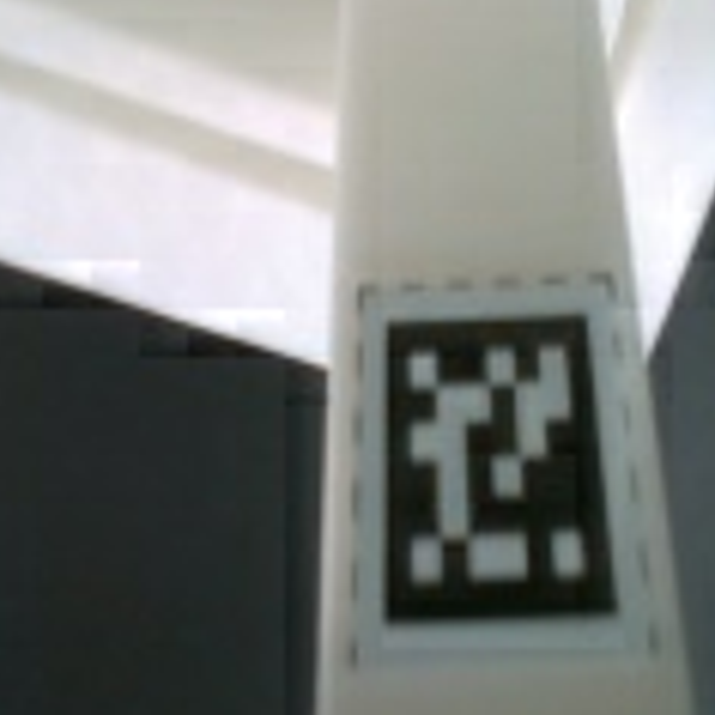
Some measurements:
How big is the depth gap between the spot at pixel x=693, y=378 and the spot at pixel x=227, y=106? Round it. Tell me briefly.
Roughly 6cm farther from the camera.
How far is the spot at pixel x=9, y=639 from me, looking through this camera? Round it. Tell me briefly.
About 25cm from the camera.
So how far is the spot at pixel x=154, y=330 from the spot at pixel x=9, y=639? Round it. Tell me briefly.
They're about 8cm apart.
If I'm looking through this camera, how far away is the spot at pixel x=154, y=330? Round it. Tell me briefly.
21cm, roughly.
